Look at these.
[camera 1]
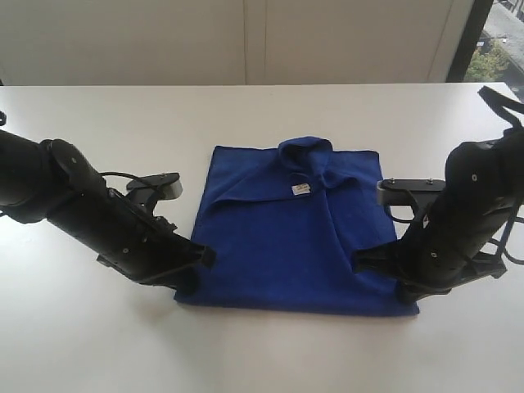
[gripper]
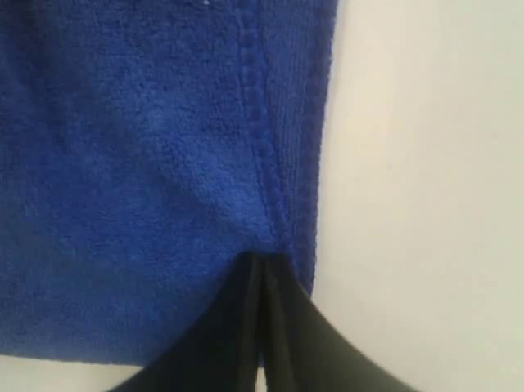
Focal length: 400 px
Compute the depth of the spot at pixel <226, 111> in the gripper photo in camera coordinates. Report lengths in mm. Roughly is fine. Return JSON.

{"estimate_mm": 109}

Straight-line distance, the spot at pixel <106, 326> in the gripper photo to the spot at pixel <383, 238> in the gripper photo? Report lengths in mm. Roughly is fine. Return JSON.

{"estimate_mm": 86}

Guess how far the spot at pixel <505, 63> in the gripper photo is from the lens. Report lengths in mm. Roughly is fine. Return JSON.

{"estimate_mm": 102}

